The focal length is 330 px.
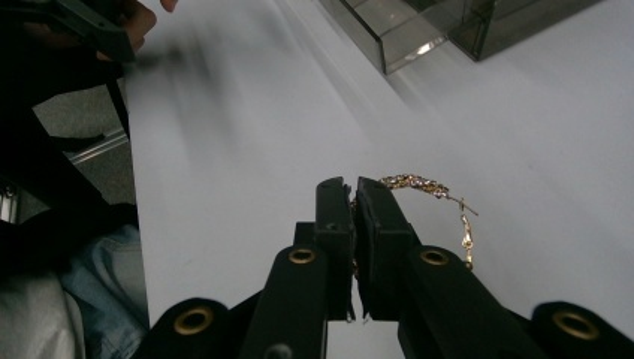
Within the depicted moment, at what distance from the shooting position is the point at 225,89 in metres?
0.294

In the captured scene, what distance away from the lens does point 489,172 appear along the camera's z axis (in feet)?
0.671

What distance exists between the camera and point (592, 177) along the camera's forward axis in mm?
190

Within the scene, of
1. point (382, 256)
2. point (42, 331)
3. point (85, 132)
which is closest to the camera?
point (382, 256)

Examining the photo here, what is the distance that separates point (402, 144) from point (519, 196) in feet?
0.257

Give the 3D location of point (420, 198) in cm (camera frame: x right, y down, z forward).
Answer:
(6.6, 1.2, 20.6)

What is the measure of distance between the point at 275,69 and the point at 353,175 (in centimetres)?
13.4

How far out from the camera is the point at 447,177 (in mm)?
209

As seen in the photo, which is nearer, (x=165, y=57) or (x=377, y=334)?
(x=377, y=334)

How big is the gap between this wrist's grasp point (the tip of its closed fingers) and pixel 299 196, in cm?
11.4

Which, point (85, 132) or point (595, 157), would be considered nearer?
point (595, 157)

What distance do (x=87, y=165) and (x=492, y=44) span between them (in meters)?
1.390

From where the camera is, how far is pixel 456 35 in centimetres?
25.7

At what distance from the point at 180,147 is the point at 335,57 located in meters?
0.154

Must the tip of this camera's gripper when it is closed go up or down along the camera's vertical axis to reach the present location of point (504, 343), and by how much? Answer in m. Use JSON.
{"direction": "down", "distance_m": 0.017}

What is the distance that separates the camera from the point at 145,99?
0.309m

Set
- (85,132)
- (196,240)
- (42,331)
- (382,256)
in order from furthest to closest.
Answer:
(85,132), (42,331), (196,240), (382,256)

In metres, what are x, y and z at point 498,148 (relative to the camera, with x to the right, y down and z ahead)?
(0.119, -0.020, 0.211)

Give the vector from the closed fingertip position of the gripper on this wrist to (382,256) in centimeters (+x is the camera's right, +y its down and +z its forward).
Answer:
(0.5, 1.0, -4.2)

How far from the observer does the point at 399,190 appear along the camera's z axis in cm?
21.1

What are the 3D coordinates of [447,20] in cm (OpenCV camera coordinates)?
(8.8, -10.6, 21.6)

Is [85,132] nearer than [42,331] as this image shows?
No

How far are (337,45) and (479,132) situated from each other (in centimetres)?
14.6

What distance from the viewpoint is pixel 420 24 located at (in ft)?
0.682

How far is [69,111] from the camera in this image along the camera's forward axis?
140.0cm

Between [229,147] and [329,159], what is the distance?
0.084 metres

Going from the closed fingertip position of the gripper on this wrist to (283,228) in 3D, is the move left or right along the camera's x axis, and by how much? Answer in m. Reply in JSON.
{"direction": "left", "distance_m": 0.031}
